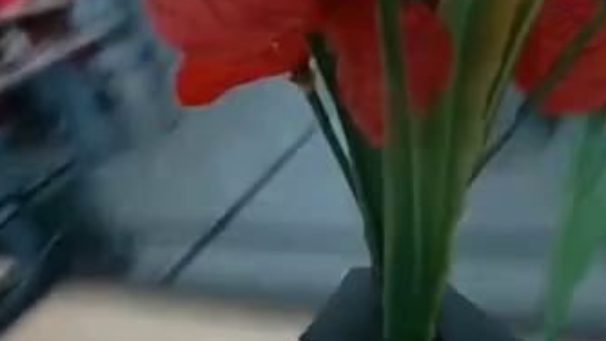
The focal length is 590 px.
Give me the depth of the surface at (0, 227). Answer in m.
Around 2.11 metres.
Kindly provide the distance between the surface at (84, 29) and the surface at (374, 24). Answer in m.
Around 3.89 metres.
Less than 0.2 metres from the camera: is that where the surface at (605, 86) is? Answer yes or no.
Yes.
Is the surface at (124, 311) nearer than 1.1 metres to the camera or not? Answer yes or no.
Yes.
